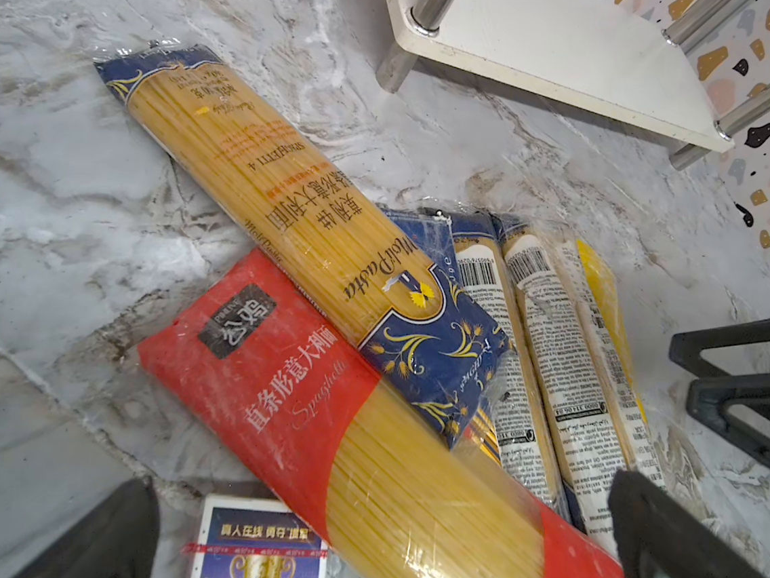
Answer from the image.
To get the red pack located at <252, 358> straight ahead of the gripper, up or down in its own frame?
Down.
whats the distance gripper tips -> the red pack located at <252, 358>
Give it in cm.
Roughly 14.4 centimeters.
